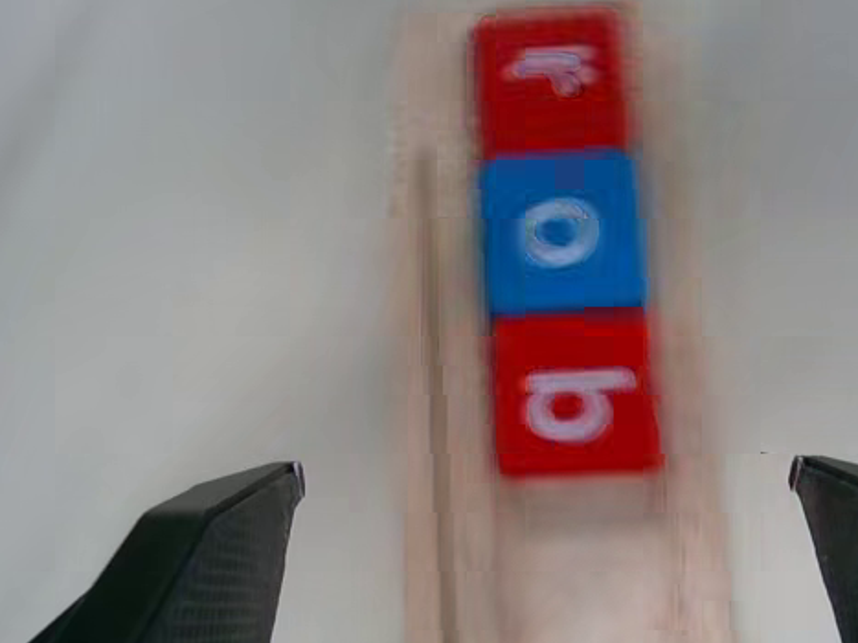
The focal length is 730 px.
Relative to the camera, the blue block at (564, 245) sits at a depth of 13 cm.
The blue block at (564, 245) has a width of 3 cm.
